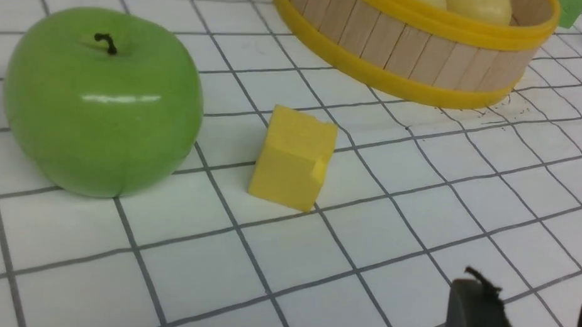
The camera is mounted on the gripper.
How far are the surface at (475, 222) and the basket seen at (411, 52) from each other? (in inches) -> 4.7 inches.
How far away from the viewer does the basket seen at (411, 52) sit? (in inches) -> 14.4 inches.
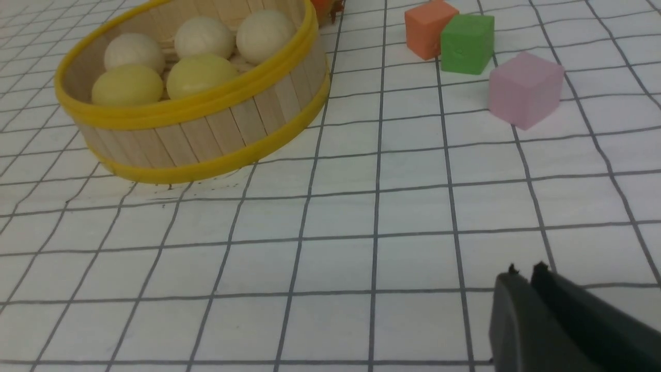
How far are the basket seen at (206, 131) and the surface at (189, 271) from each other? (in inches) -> 3.9 inches.
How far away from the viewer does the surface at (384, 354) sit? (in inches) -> 9.2 inches.
